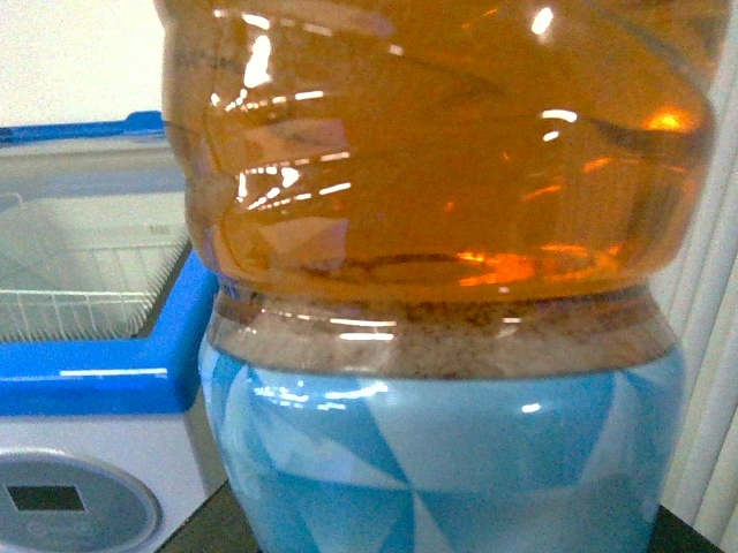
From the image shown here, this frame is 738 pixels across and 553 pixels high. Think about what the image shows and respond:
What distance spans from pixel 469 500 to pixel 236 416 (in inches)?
2.16

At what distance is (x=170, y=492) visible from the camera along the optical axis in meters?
0.280

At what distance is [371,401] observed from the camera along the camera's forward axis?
8.9 cm

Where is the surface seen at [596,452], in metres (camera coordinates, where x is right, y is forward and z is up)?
(0.042, 0.084, -0.031)

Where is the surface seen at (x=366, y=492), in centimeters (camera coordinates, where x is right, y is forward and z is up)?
(-0.1, 7.7, -3.5)

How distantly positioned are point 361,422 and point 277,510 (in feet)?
0.069

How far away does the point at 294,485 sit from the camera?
0.082 m

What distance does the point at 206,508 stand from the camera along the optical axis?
0.074 m

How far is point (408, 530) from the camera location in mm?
74

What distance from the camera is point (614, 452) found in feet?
0.281

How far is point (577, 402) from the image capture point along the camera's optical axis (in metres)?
0.119

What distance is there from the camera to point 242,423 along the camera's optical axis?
0.100m

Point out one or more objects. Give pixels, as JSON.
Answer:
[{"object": "drink bottle", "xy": [438, 230]}, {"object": "pale curtain", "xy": [709, 347]}, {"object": "white wire basket", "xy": [81, 289]}, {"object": "fridge", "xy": [105, 358]}]
